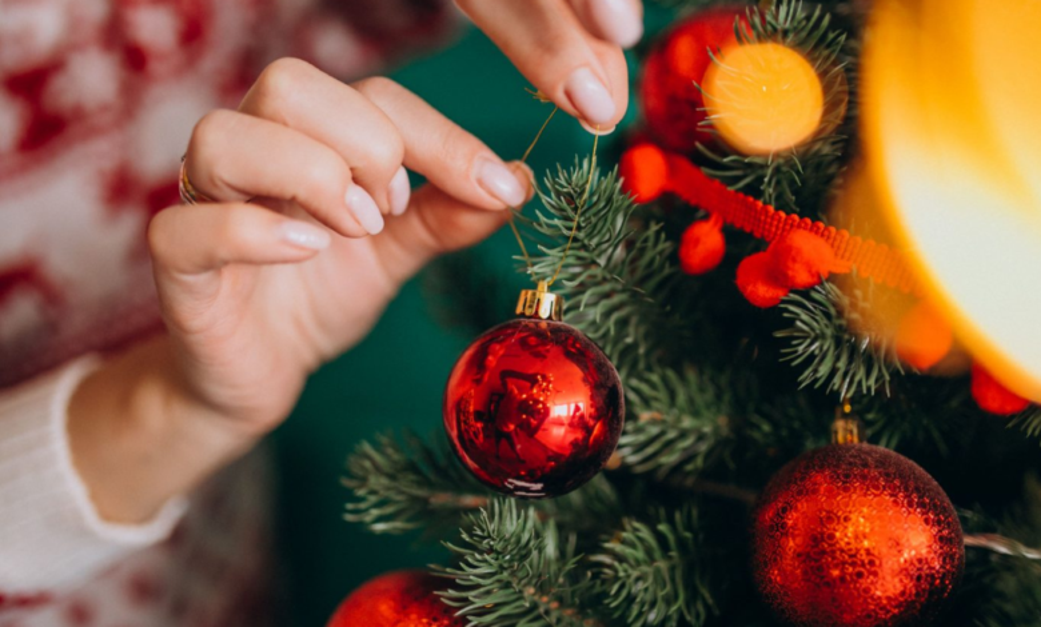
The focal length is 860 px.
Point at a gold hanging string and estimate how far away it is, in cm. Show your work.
Position in the image: (534, 186)
Edges: (546, 286), (559, 108)
Size in the image = sqrt((559 - 546)^2 + (286 - 108)^2) = 178 px
Real size: about 4.6 cm
Depth = focal length * real size / size in the image = 860 * 4.6 / 178 = 22.2 cm
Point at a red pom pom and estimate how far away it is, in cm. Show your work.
Position in the image: (802, 259)
Edges: (770, 256), (848, 264)
Size in the image = sqrt((848 - 770)^2 + (264 - 256)^2) = 78 px
Real size: about 1.8 cm
Depth = focal length * real size / size in the image = 860 * 1.8 / 78 = 19.8 cm
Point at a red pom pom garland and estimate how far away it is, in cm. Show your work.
Position in the image: (762, 216)
Edges: (623, 160), (920, 288)
Size in the image = sqrt((920 - 623)^2 + (288 - 160)^2) = 323 px
Real size: about 8.3 cm
Depth = focal length * real size / size in the image = 860 * 8.3 / 323 = 22.1 cm
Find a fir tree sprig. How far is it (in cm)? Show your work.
Position in the image: (607, 267)
Edges: (559, 168), (653, 360)
Size in the image = sqrt((653 - 559)^2 + (360 - 168)^2) = 214 px
Real size: about 6.0 cm
Depth = focal length * real size / size in the image = 860 * 6.0 / 214 = 24.1 cm
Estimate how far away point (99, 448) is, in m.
0.334
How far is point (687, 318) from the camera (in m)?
0.252
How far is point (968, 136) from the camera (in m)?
0.190
